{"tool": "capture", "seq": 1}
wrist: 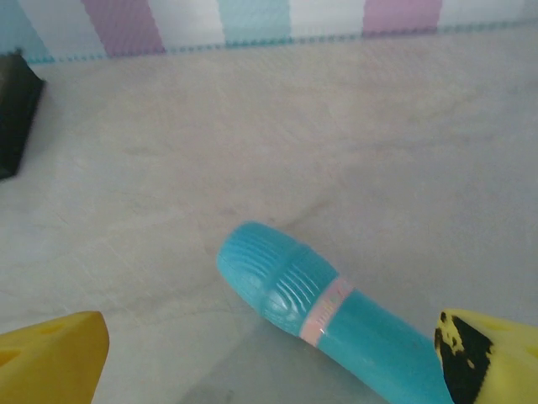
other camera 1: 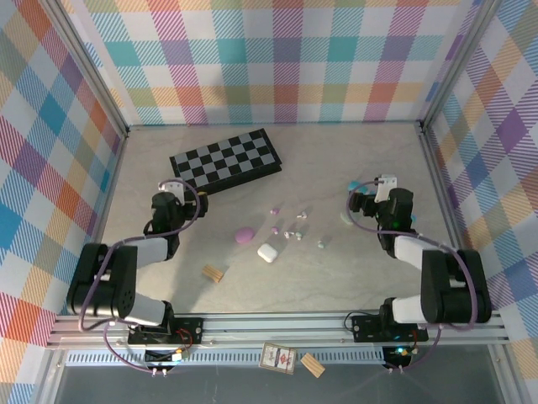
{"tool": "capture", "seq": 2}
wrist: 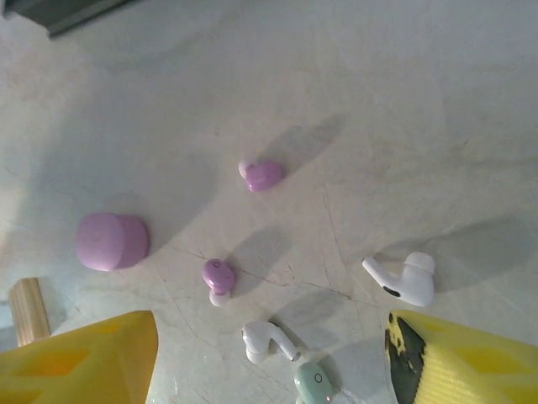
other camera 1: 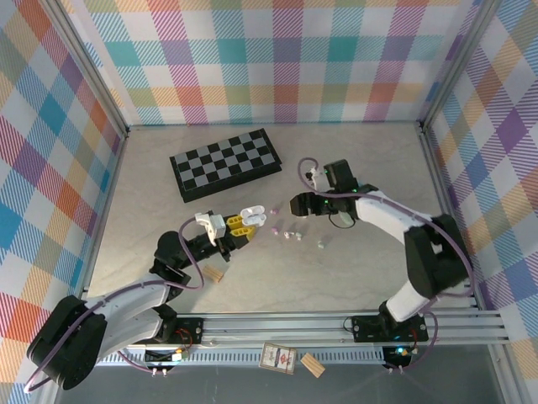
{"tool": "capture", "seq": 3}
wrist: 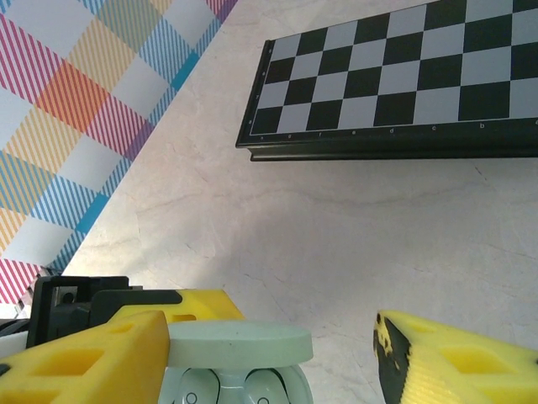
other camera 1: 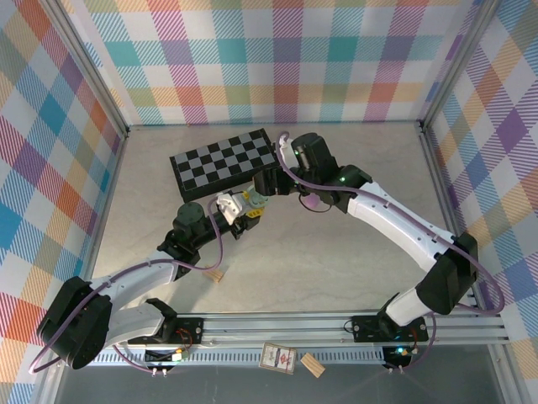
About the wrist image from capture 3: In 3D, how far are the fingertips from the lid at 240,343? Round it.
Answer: 1 cm.
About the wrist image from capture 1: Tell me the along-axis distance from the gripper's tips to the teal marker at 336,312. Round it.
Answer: 5 cm.
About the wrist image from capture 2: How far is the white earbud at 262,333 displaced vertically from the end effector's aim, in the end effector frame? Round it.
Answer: Down: 7 cm.
